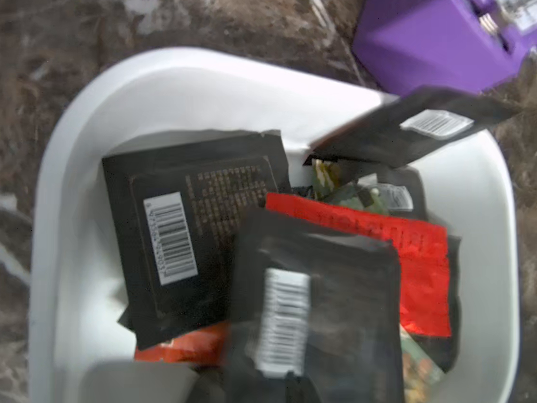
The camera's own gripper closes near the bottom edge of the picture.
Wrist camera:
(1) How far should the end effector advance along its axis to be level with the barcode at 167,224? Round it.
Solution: Roughly 6 cm.
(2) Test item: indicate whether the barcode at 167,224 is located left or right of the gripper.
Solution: Pretty sure it's left.
